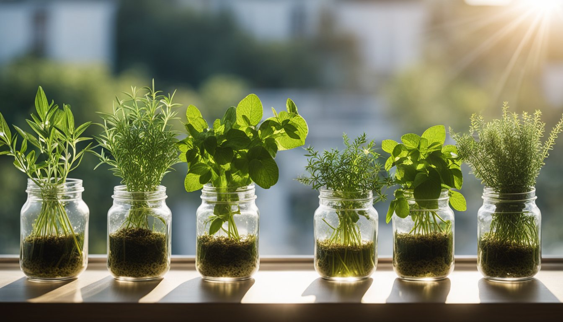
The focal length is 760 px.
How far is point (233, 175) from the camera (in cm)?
101.2
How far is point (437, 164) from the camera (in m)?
0.988
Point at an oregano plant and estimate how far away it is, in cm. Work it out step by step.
Position in the image: (238, 150)
Endpoints: (187, 191), (293, 102)
Span in the image = sqrt((293 - 187)^2 + (191 - 102)^2) = 138 px
True span: about 18.1 cm
Depth = focal length * true span / span in the image = 760 * 18.1 / 138 = 99.7 cm
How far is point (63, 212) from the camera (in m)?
1.021
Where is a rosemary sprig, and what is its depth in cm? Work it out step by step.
Position in the image: (140, 144)
Endpoints: (135, 227), (142, 88)
Span in the image = sqrt((142 - 135)^2 + (227 - 88)^2) = 139 px
True span: about 18.5 cm
Depth = focal length * true span / span in the image = 760 * 18.5 / 139 = 101.2 cm
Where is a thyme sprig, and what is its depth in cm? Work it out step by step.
Position in the image: (348, 169)
Endpoints: (306, 166), (387, 172)
Span in the image = sqrt((387 - 306)^2 + (172 - 166)^2) = 81 px
True span: about 10.9 cm
Depth = focal length * true span / span in the image = 760 * 10.9 / 81 = 102.3 cm
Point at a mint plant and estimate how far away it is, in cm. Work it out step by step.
Position in the image: (424, 203)
Endpoints: (423, 277), (427, 130)
Span in the image = sqrt((427 - 423)^2 + (277 - 130)^2) = 147 px
True span: about 19.5 cm
Depth = focal length * true span / span in the image = 760 * 19.5 / 147 = 100.8 cm
